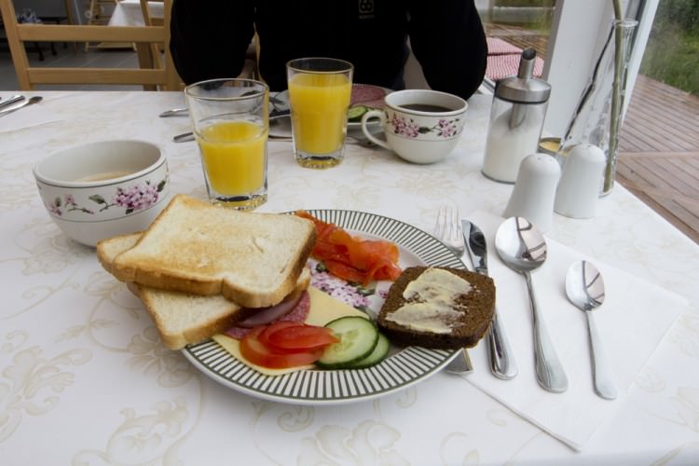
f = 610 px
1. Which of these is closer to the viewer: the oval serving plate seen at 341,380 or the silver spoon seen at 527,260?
The oval serving plate, I think.
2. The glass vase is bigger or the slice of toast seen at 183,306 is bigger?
The glass vase.
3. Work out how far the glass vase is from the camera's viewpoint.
It's roughly 73.9 centimeters from the lens.
